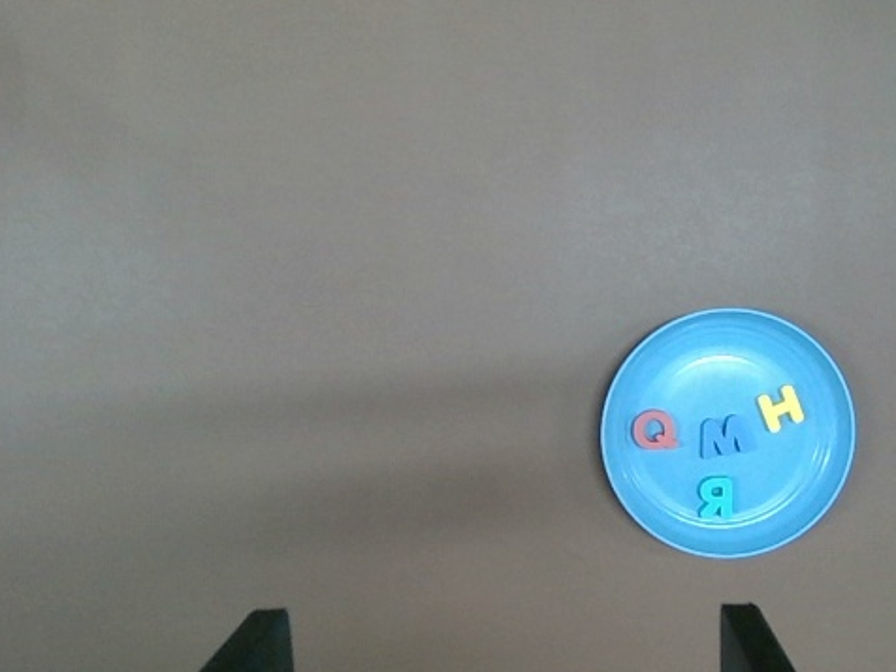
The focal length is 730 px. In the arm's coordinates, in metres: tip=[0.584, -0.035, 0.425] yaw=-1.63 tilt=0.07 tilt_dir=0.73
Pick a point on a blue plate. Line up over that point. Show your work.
Blue plate: at (729, 428)
Going straight down, the gripper lands at: (564, 389)
Error right in the image ≈ 0.131 m
Error up in the image ≈ -0.031 m
Image right, in the arm's axes = (cos(yaw), sin(yaw)) = (cos(-1.63), sin(-1.63)) = (-0.059, -0.998)
Image up, in the arm's axes = (-sin(yaw), cos(yaw)) = (0.998, -0.059)
Move = error right × image right + error up × image up = 0.131 × (-0.059, -0.998) + (-0.031) × (0.998, -0.059) = (-0.039, -0.129) m
Target = tip + move = (0.584, -0.035) + (-0.039, -0.129) = (0.545, -0.164) m
Distance to move = √((-0.039)² + (-0.129)²) = 0.135 m
Lined up before the move (within 0.02 m)? 0.135 ≥ 0.02, so no
